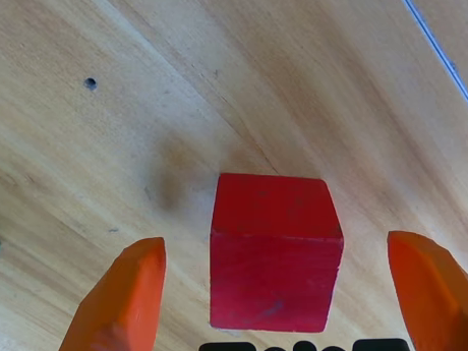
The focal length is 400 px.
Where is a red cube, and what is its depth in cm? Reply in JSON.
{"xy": [277, 239], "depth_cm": 11.7}
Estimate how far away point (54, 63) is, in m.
0.13
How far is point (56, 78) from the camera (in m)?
0.13
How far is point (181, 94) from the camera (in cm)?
13.4
